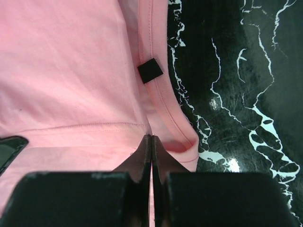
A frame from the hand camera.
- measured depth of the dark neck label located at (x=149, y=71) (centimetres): 16.0
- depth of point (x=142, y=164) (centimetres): 8.8
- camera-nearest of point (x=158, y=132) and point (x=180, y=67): point (x=180, y=67)
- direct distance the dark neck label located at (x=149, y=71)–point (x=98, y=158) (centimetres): 12.5
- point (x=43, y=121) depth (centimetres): 19.2
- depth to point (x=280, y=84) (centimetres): 15.0
